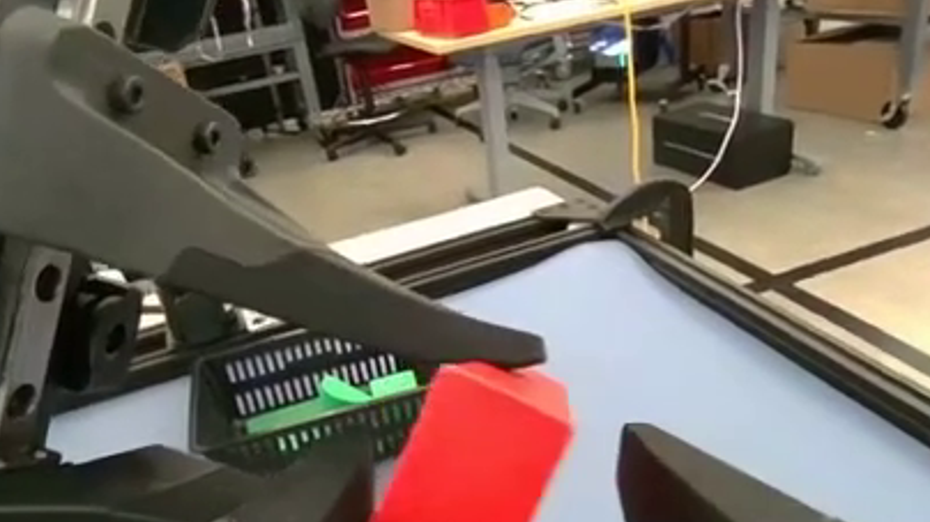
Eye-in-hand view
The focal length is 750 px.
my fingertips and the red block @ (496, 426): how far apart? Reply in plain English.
Distance is 2.3cm.
